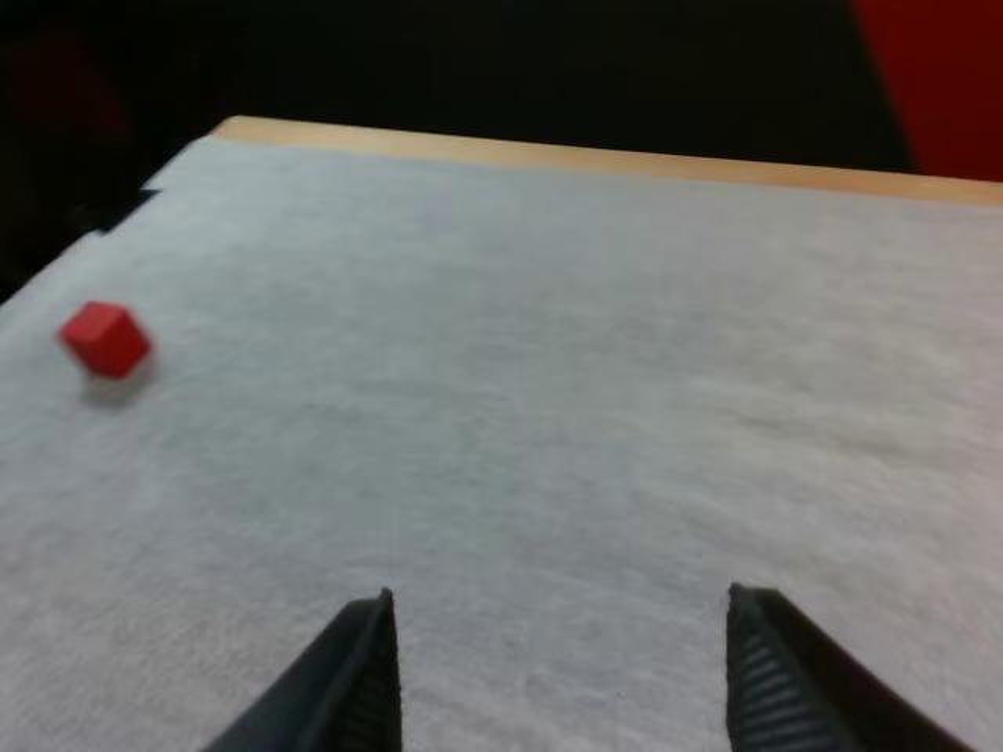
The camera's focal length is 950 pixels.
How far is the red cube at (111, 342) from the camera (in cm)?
65.8
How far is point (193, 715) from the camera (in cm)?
48.7
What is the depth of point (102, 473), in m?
0.63
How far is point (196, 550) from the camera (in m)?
0.57
